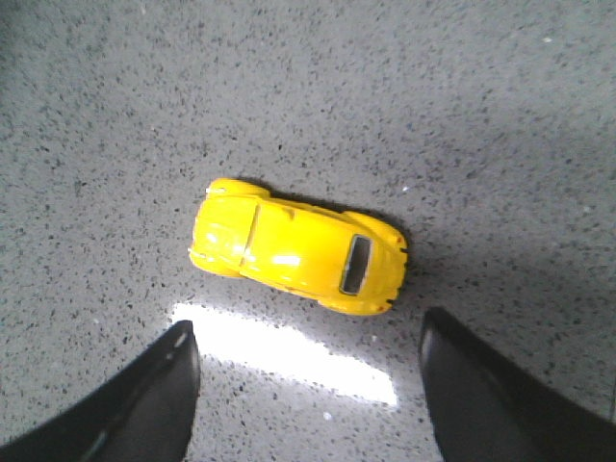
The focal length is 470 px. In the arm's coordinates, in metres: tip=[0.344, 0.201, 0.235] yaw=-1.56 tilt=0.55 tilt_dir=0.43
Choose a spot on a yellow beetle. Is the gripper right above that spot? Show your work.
Yellow beetle: pixel (341, 260)
Where the gripper would land: (376, 317)
Gap right in the picture ≈ -0.011 m
Gap up in the picture ≈ 0.026 m
Picture right, in the arm's axes = (cos(yaw), sin(yaw)) = (cos(-1.56), sin(-1.56)) = (0.011, -1.000)
Picture up, in the arm's axes = (-sin(yaw), cos(yaw)) = (1.000, 0.011)
Move = gap right × picture right + gap up × picture up = -0.011 × (0.011, -1.000) + 0.026 × (1.000, 0.011) = (0.026, 0.011) m
Target = tip + move = (0.344, 0.201) + (0.026, 0.011) = (0.370, 0.212) m
Length of the move = √(0.026² + 0.011²) = 0.028 m
Lined up (within 0.02 m)? 0.028 ≥ 0.02, so no
